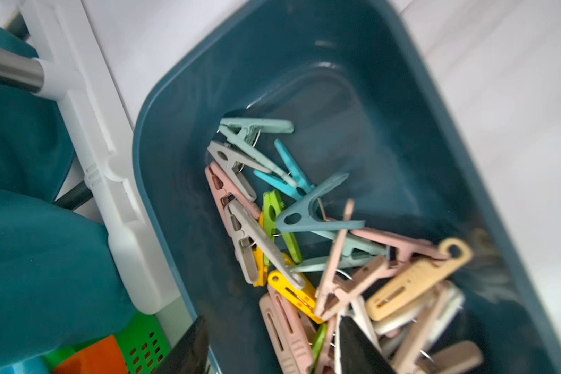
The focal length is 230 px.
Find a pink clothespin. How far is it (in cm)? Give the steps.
Pixel: (406, 245)
Edges: (392, 276), (401, 235)
Apparent span = √((401 - 392)² + (276 - 235)²) = 42 px
Actual span ≈ 2.5 cm
Distance = focal length × actual span / apparent span = 230 × 2.5 / 42 = 13.7 cm
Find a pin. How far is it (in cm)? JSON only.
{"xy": [297, 219], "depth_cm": 16.1}
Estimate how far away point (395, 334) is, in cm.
15.6
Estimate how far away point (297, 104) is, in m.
0.169
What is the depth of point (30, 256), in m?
0.132
